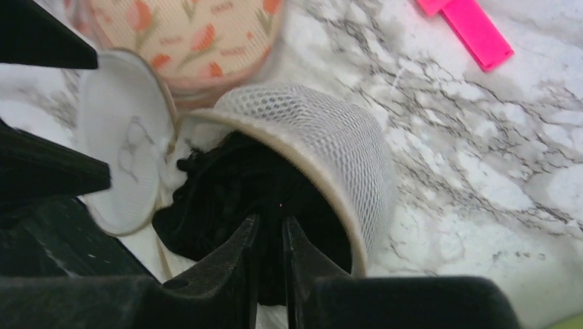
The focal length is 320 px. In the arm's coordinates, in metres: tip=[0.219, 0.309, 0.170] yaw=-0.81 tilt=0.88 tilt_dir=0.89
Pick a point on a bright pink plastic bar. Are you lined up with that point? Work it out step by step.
Bright pink plastic bar: pixel (471, 25)
Where the gripper would land if lowered straight down: (301, 198)
Error right in the image ≈ 0.146 m
Error up in the image ≈ 0.146 m
Image right, in the arm's axes = (cos(yaw), sin(yaw)) = (cos(-0.81), sin(-0.81)) = (0.689, -0.724)
Image up, in the arm's axes = (-sin(yaw), cos(yaw)) = (0.724, 0.689)
Move = error right · image right + error up · image up = 0.146 · (0.689, -0.724) + 0.146 · (0.724, 0.689) = (0.206, -0.005) m
New position = tip + move = (0.219, 0.309) + (0.206, -0.005) = (0.425, 0.304) m
Distance to move = √(0.206² + (-0.005)²) = 0.206 m
Lined up (within 0.02 m)? 0.206 ≥ 0.02, so no
